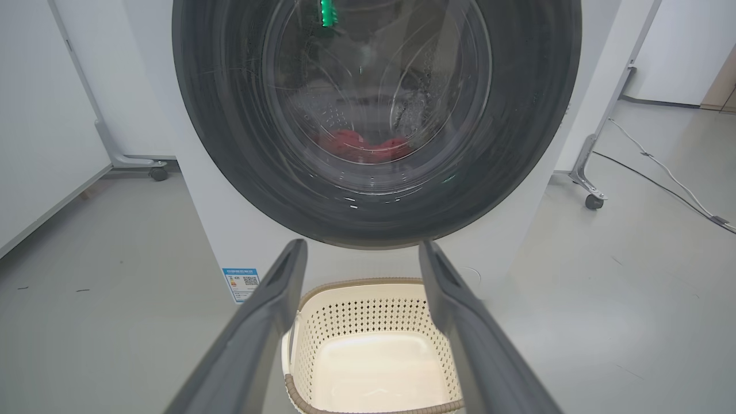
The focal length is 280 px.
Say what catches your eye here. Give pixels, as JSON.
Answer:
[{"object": "cable", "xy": [669, 175]}]

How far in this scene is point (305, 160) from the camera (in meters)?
0.421

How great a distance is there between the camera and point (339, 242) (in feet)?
1.484

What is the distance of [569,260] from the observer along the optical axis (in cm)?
79.6

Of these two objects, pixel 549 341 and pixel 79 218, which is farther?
pixel 79 218

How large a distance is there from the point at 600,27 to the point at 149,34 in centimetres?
52.8

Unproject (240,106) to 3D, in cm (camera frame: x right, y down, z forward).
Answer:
(-16.4, -14.8, 35.1)

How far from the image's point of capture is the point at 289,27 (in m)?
0.332

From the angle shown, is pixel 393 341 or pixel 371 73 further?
pixel 393 341

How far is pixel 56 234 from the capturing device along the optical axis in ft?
2.593

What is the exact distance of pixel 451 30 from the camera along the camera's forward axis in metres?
0.339

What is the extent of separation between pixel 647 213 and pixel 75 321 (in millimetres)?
1765

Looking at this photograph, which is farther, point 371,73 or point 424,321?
point 424,321

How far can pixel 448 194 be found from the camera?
1.378ft

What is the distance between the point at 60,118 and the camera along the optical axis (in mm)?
796

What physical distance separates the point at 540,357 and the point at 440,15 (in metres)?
0.625

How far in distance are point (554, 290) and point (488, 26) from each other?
64.7 centimetres

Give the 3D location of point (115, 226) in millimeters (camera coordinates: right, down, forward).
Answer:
(-782, 14, 836)
